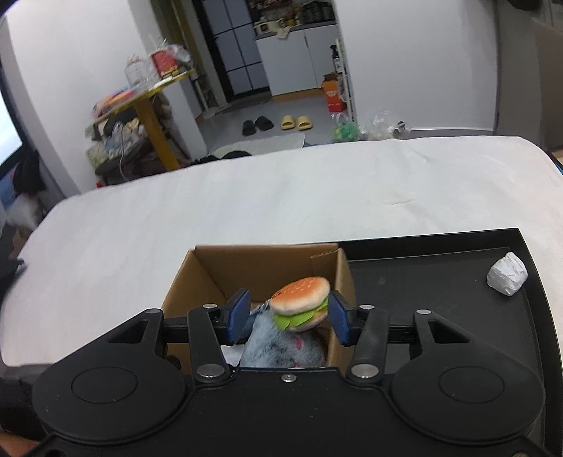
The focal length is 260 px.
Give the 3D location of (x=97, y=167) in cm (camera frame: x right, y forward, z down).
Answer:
(-119.1, 127.9, -40.4)

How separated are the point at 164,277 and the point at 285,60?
2455mm

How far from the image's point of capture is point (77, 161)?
1.167 meters

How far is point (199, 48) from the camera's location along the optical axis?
2438 millimetres

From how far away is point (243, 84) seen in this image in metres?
2.803

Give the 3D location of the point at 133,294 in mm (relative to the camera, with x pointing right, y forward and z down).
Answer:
(-262, 379, 104)

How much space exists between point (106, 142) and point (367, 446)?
70.25 inches

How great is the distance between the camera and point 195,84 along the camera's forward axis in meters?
2.554

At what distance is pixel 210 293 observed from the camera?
0.915 feet

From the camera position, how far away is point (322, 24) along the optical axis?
1.837 m

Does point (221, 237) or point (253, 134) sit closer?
point (221, 237)

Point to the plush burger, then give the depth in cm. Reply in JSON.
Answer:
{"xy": [303, 304], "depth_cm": 16.8}

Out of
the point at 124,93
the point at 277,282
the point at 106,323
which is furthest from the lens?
the point at 124,93

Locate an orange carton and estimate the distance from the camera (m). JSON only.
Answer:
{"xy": [333, 92], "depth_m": 1.807}

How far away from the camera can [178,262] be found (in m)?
0.410

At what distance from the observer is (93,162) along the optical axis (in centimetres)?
126.4

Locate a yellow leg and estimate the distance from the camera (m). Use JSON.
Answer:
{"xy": [155, 130], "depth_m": 1.020}

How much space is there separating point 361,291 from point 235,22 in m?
3.194

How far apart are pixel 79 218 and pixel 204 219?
59.4 centimetres

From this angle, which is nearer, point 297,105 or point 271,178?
point 271,178
